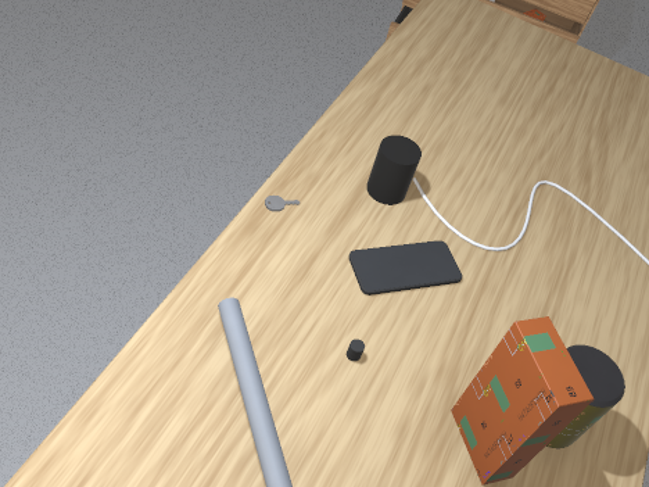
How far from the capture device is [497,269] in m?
0.93

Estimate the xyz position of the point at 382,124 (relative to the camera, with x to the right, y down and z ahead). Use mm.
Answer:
(90, -184, 1083)

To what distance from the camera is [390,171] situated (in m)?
0.93

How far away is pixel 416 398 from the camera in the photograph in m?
0.78

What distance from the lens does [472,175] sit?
3.433 ft

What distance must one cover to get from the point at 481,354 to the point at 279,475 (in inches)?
11.95

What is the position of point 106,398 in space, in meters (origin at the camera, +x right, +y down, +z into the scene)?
(-0.224, 0.159, 0.712)

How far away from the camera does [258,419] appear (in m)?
0.70

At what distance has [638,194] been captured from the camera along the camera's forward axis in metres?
1.09

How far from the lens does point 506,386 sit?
0.66 meters

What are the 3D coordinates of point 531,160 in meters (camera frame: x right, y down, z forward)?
(0.328, -0.131, 1.098)

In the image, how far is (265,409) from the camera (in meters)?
0.71

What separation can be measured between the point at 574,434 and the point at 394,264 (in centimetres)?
29.8

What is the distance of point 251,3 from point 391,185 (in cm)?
204.7

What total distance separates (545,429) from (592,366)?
0.403 ft

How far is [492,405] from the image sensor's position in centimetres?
69.1

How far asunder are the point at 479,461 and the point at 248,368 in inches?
10.40
